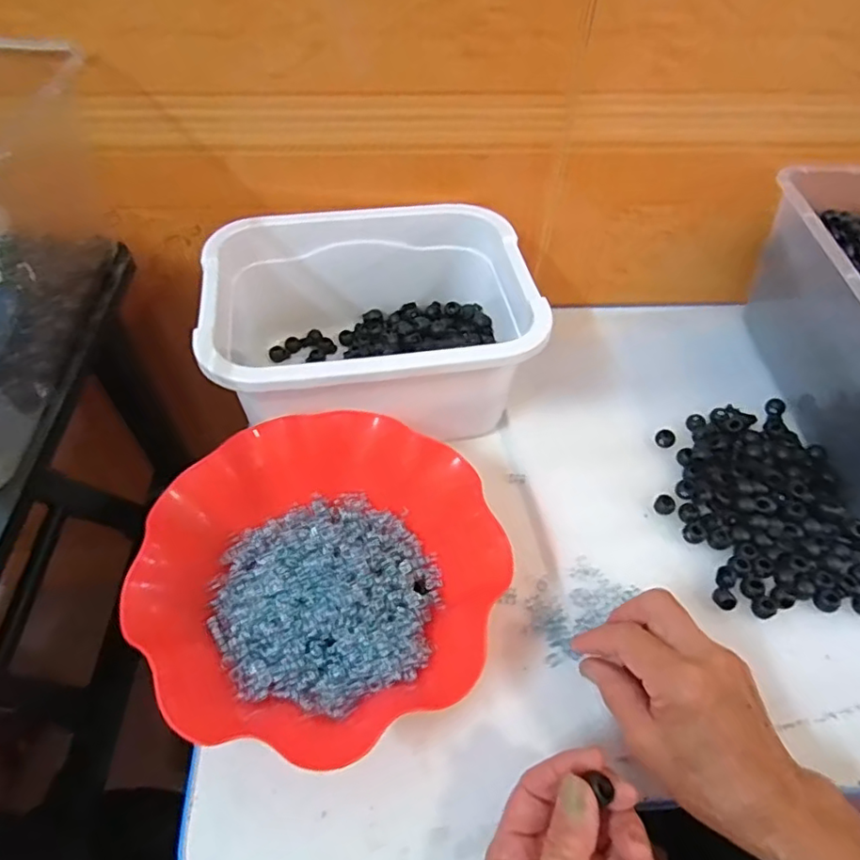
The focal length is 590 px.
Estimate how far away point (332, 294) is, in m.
0.433
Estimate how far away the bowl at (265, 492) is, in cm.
39.0
